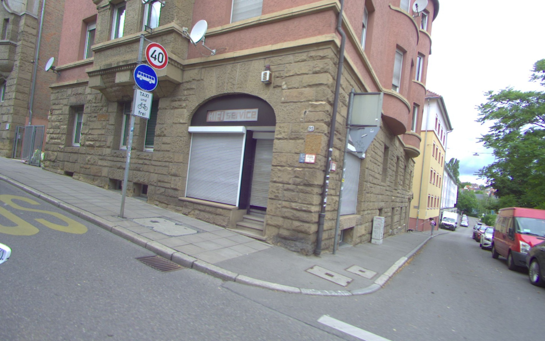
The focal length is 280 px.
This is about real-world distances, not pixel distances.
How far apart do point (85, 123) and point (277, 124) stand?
909cm

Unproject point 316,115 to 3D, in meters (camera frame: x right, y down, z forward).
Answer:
(0.96, -1.36, 6.34)

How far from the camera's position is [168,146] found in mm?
8863

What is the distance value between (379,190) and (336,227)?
545cm

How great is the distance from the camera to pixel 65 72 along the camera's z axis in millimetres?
13040

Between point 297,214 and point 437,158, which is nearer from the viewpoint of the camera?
point 297,214

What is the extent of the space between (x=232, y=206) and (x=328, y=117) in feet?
11.1

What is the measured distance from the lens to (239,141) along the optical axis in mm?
7680

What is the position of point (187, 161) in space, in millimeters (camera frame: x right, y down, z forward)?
(-2611, -494, 8497)

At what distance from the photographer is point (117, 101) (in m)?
10.5

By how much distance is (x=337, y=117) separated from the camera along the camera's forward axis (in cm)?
641

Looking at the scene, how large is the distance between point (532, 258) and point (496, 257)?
596cm

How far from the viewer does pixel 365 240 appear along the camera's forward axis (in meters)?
10.7

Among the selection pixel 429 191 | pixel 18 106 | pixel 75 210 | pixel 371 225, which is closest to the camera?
pixel 75 210

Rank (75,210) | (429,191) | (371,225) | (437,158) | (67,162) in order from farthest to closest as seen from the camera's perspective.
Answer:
(437,158), (429,191), (67,162), (371,225), (75,210)

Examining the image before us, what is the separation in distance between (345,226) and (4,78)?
21502mm

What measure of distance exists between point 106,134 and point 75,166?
248cm

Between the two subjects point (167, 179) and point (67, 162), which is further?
point (67, 162)

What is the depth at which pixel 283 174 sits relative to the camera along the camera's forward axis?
664cm

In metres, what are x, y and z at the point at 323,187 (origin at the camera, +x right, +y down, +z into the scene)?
(1.13, 0.21, 6.39)

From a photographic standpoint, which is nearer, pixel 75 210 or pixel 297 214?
pixel 297 214

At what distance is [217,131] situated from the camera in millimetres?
7950

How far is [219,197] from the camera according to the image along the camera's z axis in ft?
26.0
